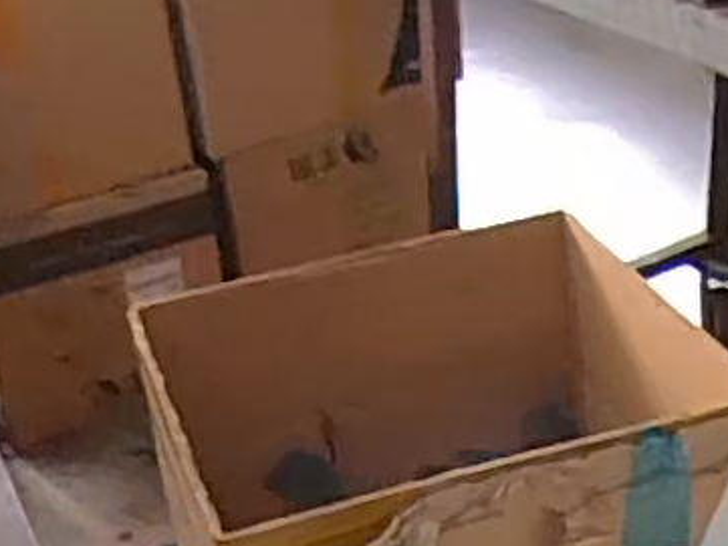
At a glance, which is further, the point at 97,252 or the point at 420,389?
the point at 97,252

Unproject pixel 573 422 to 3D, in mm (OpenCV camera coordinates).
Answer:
(265, 189, 1546)

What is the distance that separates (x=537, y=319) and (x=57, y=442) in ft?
3.264

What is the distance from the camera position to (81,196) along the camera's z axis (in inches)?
73.89

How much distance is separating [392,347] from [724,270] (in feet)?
2.518

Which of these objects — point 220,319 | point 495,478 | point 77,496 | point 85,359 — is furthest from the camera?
point 85,359

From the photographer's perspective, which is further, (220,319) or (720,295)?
(720,295)

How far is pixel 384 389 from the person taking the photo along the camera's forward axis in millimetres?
1511

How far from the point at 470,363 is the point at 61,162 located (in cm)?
74.3

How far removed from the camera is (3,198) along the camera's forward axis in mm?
1810

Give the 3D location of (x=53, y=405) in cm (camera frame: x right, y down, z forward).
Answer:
(-52.7, 22.6, 204.6)

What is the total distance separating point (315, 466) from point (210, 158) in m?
0.761

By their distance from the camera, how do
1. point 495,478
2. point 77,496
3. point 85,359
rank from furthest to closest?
point 85,359 > point 77,496 > point 495,478

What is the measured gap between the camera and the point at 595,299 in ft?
4.717

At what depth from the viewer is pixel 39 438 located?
207.1 cm

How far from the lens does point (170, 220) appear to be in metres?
1.988

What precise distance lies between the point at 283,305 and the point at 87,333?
0.686 metres

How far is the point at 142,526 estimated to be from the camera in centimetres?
183.7

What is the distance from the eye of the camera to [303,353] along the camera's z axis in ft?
4.850

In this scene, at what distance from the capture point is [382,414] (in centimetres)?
155.0

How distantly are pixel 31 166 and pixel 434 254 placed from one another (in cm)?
70.9

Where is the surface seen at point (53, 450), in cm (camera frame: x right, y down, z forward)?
(-53.8, 30.7, 208.4)

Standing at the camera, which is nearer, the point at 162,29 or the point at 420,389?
the point at 420,389
